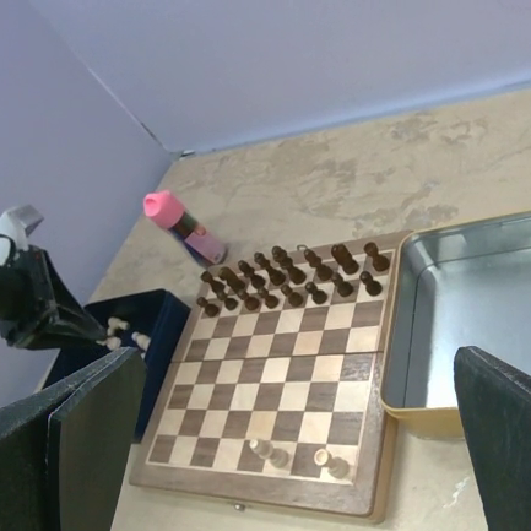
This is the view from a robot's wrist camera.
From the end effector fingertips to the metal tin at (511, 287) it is 15.0 in.
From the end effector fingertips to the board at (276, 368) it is 15.6 in.
